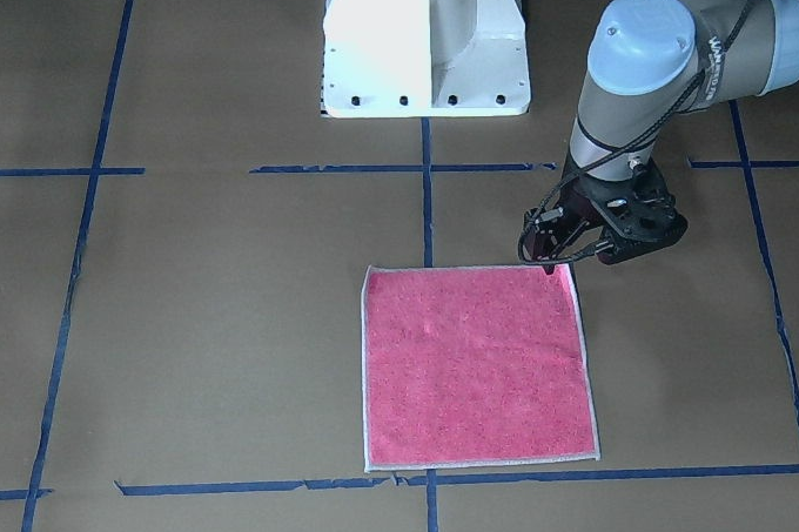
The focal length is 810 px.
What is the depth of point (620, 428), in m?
0.871
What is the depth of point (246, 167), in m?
0.982
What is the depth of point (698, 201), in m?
0.999
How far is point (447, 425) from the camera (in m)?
0.853
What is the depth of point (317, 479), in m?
0.832
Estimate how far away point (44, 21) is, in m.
1.067
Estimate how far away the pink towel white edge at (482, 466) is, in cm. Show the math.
Endpoints: (366, 471), (598, 462)
Real span ≈ 24.2 cm
Span in the image = √((598 − 366)² + (471 − 462)²) = 232 px
Depth = focal length × real span / span in the image = 810 × 24.2 / 232 = 84.5 cm
